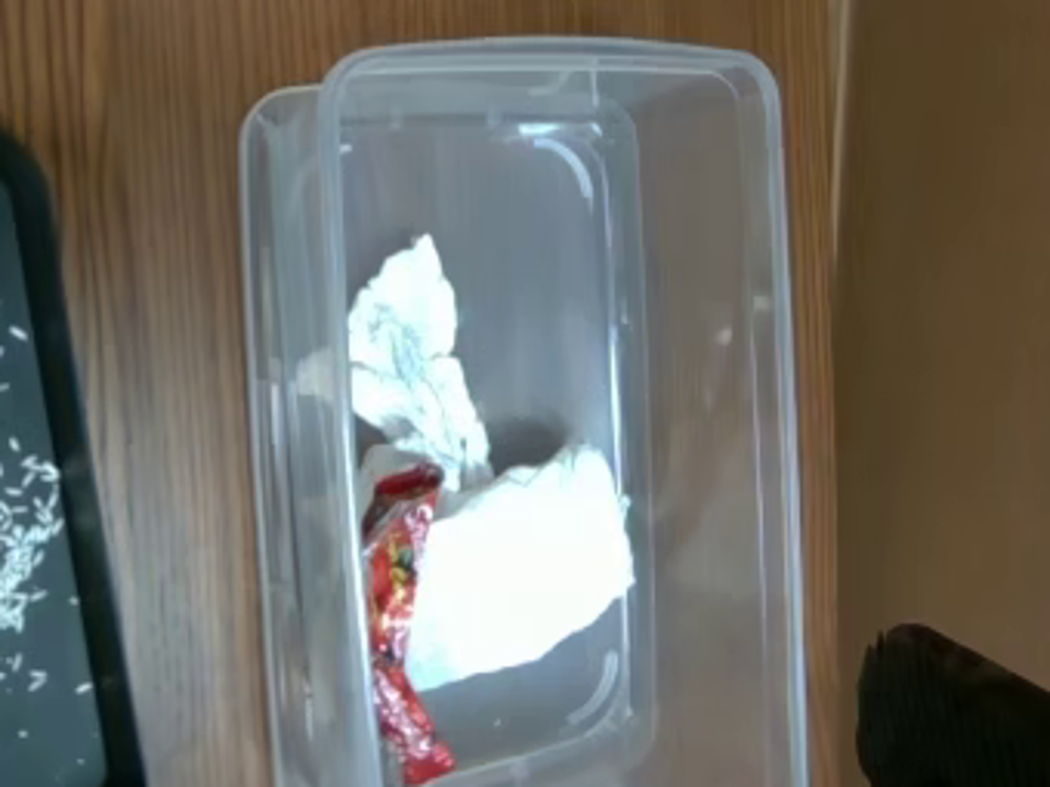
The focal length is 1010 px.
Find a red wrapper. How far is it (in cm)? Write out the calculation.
Position in the image: (403, 495)
Edges: (401, 474), (414, 786)
Size in the image = sqrt((414 - 401)**2 + (786 - 474)**2) = 312 px
Actual size ~ 12.7 cm
Distance = focal length * actual size / size in the image = 1010 * 12.7 / 312 = 41.1 cm
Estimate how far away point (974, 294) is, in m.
0.50
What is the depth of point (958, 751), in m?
0.08
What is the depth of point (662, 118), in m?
0.44
